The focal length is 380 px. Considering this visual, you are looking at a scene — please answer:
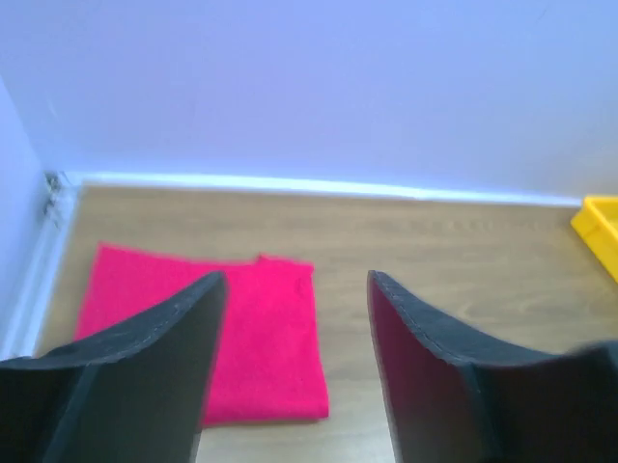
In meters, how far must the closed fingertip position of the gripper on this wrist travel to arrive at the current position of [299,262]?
0.36

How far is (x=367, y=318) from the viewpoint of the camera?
1.685 feet

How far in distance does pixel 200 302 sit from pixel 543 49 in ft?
1.99

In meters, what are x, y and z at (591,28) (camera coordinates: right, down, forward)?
(0.376, -0.281, 0.504)

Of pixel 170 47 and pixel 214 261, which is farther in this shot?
pixel 214 261

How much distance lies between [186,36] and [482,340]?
0.47 metres

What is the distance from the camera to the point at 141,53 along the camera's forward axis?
0.44 meters

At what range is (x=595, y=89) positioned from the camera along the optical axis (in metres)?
0.59

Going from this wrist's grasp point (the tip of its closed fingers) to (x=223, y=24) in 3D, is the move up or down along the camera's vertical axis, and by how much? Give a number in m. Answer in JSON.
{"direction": "up", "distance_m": 0.260}

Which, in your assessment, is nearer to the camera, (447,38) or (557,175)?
(447,38)

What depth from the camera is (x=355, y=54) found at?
483 mm

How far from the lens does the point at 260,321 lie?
1.472ft

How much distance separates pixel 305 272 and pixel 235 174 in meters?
0.22

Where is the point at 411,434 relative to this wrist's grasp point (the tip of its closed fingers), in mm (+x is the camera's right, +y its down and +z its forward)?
(31, 33, -56)

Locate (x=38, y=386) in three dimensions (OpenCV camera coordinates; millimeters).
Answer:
(-36, 20, 50)

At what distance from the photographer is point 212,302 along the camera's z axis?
13.4 centimetres

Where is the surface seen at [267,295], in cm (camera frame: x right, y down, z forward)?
(-5.5, 7.3, 47.2)

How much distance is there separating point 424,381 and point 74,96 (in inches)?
21.44

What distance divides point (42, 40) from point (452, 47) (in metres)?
0.49

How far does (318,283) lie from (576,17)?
489 mm

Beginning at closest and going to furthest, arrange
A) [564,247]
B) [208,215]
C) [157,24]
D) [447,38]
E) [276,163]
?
1. [157,24]
2. [447,38]
3. [208,215]
4. [276,163]
5. [564,247]

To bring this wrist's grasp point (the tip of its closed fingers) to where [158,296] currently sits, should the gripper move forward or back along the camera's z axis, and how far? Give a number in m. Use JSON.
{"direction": "forward", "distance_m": 0.290}

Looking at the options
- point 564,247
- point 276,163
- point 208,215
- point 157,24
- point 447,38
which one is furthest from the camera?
point 564,247

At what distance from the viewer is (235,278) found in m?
0.48

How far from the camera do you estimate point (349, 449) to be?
1.330 feet

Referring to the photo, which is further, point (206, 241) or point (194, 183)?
point (194, 183)

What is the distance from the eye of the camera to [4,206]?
44.5 cm
